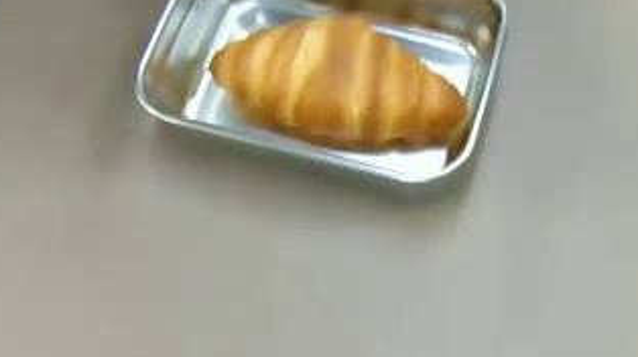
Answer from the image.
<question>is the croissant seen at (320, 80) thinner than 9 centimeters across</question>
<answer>Yes.</answer>
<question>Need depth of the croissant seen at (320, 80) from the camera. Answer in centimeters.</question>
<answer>About 39 centimeters.</answer>
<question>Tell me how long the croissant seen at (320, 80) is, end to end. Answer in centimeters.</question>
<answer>About 13 centimeters.</answer>
